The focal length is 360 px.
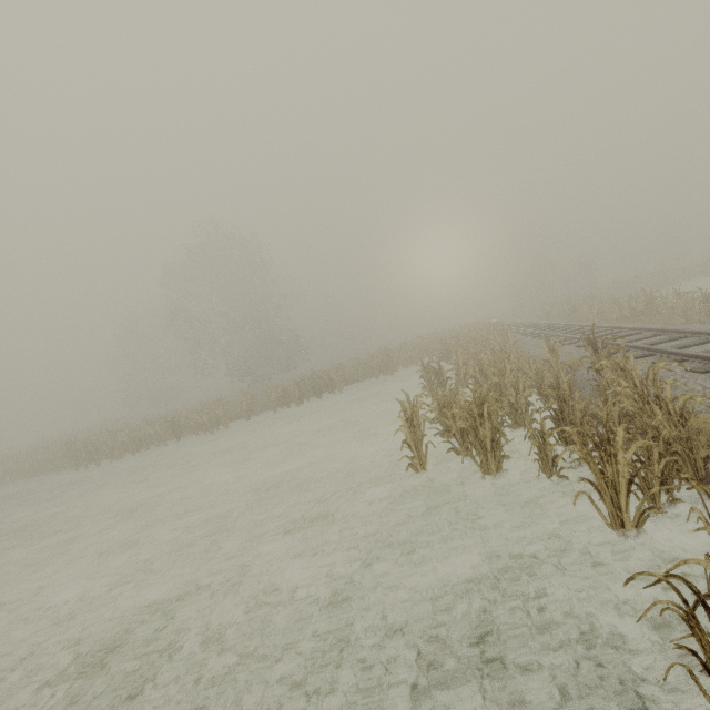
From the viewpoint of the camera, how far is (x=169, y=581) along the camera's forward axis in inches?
269

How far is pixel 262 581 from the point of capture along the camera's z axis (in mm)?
6047

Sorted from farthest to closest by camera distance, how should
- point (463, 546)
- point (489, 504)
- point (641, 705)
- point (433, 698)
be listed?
point (489, 504), point (463, 546), point (433, 698), point (641, 705)

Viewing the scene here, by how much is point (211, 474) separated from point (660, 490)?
13083 millimetres

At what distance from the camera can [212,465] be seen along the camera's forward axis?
14.6 m

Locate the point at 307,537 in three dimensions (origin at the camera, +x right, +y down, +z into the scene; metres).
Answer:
(-0.94, 3.63, 7.06)

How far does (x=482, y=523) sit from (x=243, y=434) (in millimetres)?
15751

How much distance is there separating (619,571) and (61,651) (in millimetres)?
8303

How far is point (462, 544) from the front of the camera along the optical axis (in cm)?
564

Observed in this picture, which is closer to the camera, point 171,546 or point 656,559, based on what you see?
point 656,559

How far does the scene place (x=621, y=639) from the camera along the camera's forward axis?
3568 millimetres

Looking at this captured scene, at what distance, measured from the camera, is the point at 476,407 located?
6.84m

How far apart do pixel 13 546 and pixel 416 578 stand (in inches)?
527

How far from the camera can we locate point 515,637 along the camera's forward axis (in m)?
3.89

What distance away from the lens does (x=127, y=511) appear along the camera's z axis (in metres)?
11.6

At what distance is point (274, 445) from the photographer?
1513 centimetres

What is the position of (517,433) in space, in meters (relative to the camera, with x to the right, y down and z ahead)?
(4.06, 1.96, 8.88)

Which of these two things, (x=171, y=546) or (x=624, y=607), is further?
(x=171, y=546)

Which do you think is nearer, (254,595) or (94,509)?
(254,595)

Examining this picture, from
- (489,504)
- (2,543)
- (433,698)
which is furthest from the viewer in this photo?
(2,543)

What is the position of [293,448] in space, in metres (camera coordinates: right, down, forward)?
(-2.39, 3.64, 13.78)
